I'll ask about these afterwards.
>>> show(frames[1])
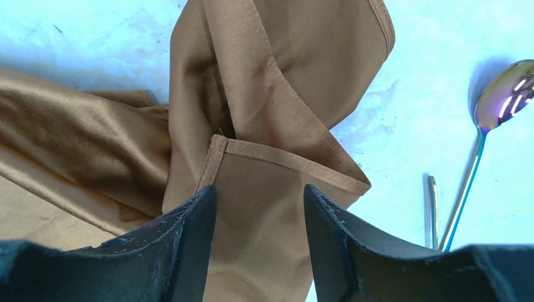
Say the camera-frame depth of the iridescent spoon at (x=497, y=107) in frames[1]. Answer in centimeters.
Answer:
20.2 cm
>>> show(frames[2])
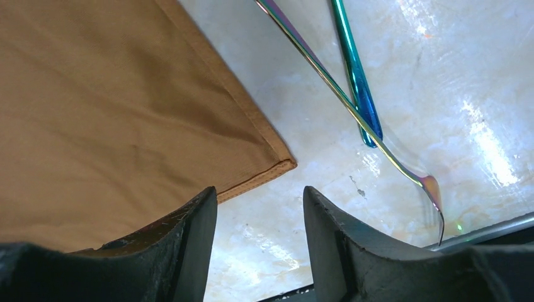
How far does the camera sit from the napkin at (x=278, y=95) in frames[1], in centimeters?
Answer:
17.4 cm
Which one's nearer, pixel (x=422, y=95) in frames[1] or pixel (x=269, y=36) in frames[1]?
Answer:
pixel (x=269, y=36) in frames[1]
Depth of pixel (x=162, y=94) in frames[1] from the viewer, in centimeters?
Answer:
19.6 cm
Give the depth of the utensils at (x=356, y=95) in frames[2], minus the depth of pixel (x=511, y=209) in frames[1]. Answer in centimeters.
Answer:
-8.5 cm
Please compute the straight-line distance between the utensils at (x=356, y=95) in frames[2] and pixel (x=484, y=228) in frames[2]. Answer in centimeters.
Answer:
15.6 cm
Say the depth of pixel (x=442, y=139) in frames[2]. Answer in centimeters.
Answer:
16.0 cm
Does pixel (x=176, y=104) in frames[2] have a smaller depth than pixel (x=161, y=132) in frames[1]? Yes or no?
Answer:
yes
